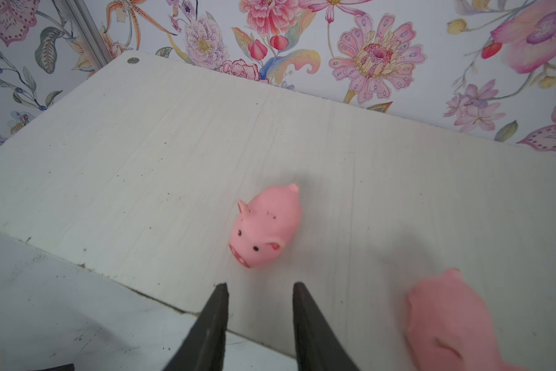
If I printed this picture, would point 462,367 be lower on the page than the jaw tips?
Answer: Yes.
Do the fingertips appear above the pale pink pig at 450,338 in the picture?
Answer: Yes.
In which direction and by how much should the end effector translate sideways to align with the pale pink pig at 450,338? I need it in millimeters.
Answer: Looks like 82 millimeters right.
